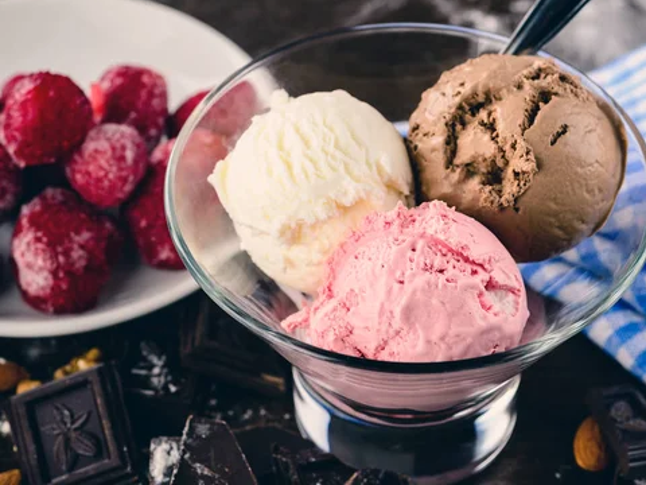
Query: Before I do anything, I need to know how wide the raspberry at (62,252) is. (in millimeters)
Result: I'd say 27 millimeters.
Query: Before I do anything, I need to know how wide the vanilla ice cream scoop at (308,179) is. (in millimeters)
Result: I'd say 43 millimeters.
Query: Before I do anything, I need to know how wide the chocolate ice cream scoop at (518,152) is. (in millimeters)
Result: I'd say 49 millimeters.
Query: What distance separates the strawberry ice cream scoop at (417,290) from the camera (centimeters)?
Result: 24.4 centimeters from the camera.
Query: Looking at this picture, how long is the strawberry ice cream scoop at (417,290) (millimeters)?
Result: It's about 52 millimeters long.
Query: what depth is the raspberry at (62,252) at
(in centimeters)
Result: Around 29.1 centimeters.
